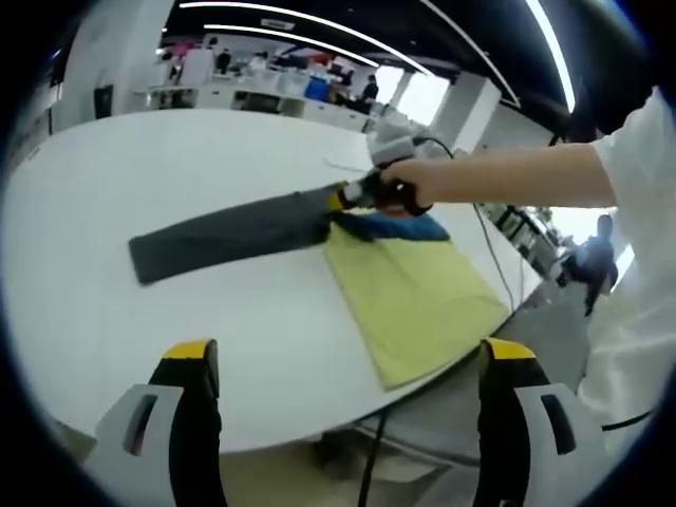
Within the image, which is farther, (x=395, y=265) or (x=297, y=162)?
(x=297, y=162)

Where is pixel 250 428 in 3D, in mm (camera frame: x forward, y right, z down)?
(133, -83, 156)

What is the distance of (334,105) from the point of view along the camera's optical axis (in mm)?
2246

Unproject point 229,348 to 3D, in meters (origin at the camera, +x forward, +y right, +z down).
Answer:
(0.183, -0.115, 0.098)

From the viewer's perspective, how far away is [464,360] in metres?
0.28

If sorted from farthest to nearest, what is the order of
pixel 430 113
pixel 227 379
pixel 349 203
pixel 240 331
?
1. pixel 430 113
2. pixel 349 203
3. pixel 240 331
4. pixel 227 379

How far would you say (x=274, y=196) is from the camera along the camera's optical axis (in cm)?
40.1

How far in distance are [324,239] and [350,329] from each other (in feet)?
0.52

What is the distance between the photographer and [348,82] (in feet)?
12.55

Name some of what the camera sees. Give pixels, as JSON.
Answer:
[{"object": "person", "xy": [597, 259]}, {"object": "dark cable", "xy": [370, 464]}, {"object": "white table", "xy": [106, 180]}]

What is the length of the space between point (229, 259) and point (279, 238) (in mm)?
86

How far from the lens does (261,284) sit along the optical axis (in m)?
0.25

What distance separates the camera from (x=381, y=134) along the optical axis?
0.957ft

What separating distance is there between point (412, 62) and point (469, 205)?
6206mm

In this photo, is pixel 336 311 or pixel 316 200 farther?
pixel 316 200

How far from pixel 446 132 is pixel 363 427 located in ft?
16.12

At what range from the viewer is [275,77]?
5.702 feet

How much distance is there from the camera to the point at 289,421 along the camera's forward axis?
0.15 meters
